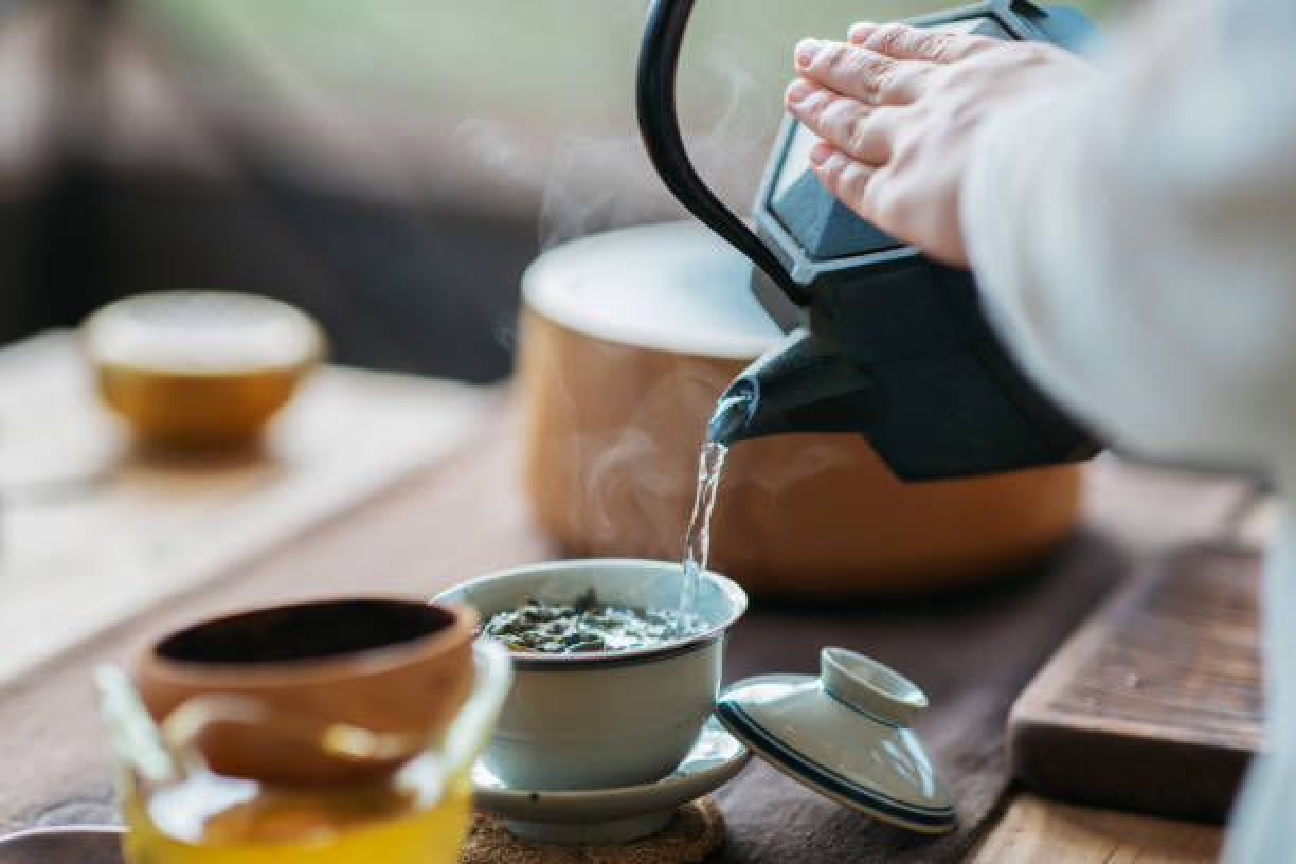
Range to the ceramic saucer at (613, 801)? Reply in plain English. Judging by eye, the ceramic saucer at (613, 801) is 708 millimeters from the camera.
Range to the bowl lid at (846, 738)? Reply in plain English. Judging by eye, the bowl lid at (846, 738) is 727 millimeters from the camera.
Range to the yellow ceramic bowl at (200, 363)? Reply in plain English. Judging by eye, the yellow ceramic bowl at (200, 363) is 1136 millimeters from the camera.
